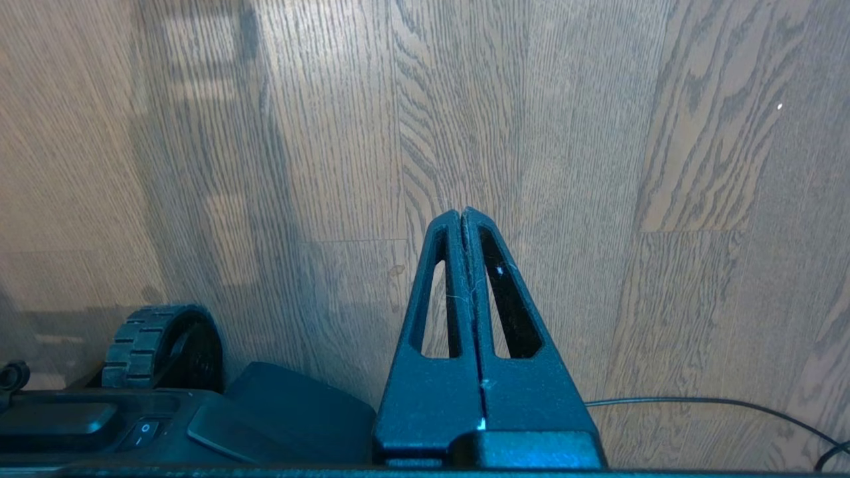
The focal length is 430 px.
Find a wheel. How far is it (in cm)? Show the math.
Location: (163, 354)
Edge pixels: (111, 345), (221, 348)
Span in pixels = sqrt((221 - 111)^2 + (348 - 345)^2) = 110 px
Physical span ≈ 11.9 cm
Depth = focal length * physical span / span in pixels = 430 * 11.9 / 110 = 46.5 cm
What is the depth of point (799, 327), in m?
0.52
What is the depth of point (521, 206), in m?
0.46
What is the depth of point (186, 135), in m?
0.45
